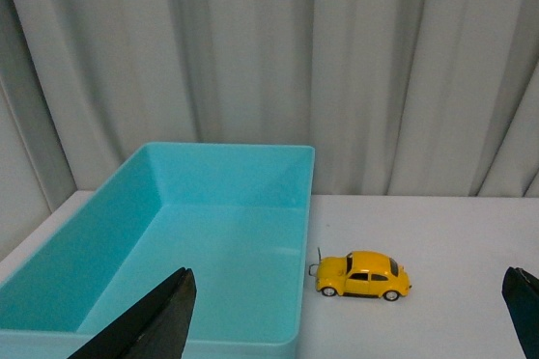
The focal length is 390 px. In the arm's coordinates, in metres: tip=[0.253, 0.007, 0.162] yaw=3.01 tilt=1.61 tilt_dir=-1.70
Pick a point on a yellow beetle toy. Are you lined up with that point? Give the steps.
Yellow beetle toy: pixel (367, 275)
Spot straight below the gripper: below the image
Error right in the image: about 0.060 m
Error up in the image: about 0.247 m
Image right, in the arm's axes = (cos(yaw), sin(yaw)) = (cos(3.01), sin(3.01)) = (-0.991, 0.131)
Image up, in the arm's axes = (-sin(yaw), cos(yaw)) = (-0.131, -0.991)
Move = error right * image right + error up * image up = 0.060 * (-0.991, 0.131) + 0.247 * (-0.131, -0.991) = (-0.092, -0.237) m
Goal = tip + move = (0.253, 0.007) + (-0.092, -0.237) = (0.161, -0.230) m
Length of the move = sqrt((-0.092)^2 + (-0.237)^2) = 0.254 m
Lined up (within 0.02 m)? 0.254 >= 0.02, so no
